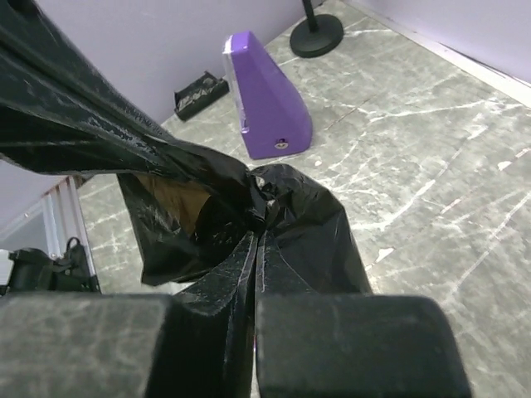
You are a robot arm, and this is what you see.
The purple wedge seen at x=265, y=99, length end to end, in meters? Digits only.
0.201
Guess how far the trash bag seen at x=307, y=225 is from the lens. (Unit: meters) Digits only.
0.164
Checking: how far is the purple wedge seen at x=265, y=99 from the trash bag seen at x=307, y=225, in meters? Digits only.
0.333
